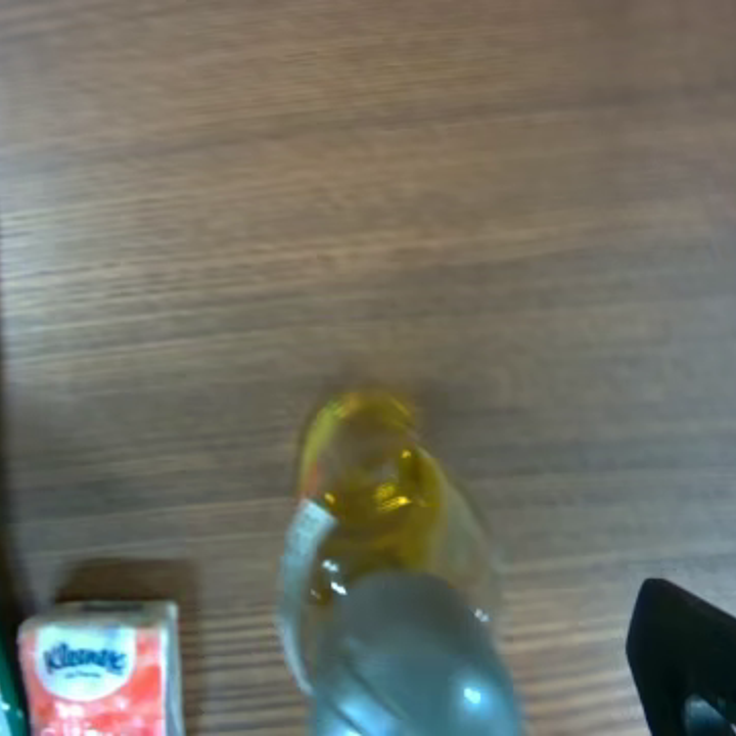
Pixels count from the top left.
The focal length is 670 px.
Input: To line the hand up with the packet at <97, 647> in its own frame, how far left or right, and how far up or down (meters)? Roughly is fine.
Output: 0.08 m to the left and 0.12 m down
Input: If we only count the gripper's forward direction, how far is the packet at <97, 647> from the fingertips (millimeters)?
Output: about 101 mm
